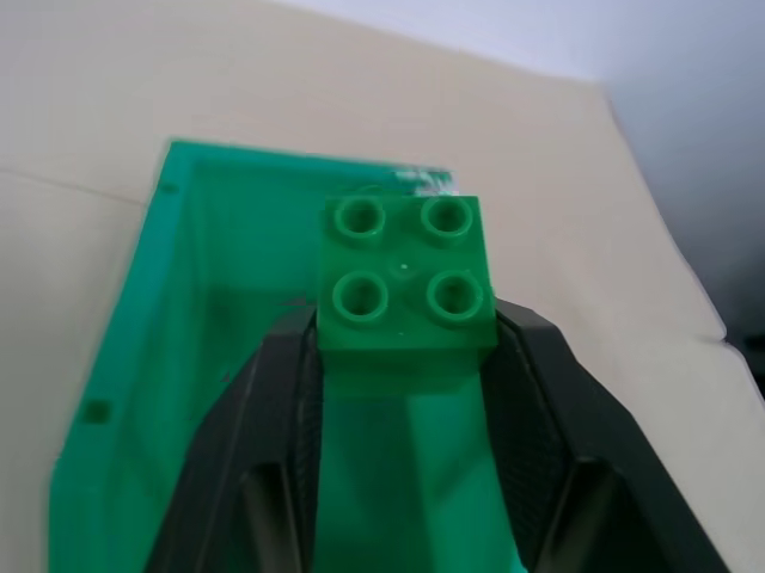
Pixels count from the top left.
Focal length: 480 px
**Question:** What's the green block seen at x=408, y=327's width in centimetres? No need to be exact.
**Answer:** Around 3 cm

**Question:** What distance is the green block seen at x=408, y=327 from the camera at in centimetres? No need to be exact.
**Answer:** Around 8 cm

